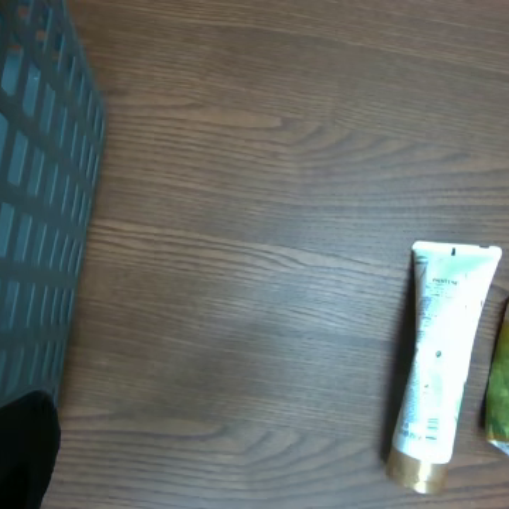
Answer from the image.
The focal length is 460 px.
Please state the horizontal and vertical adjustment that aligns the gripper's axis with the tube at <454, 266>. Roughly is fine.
right 14 cm, down 11 cm
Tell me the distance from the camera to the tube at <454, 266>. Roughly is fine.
approximately 40 cm
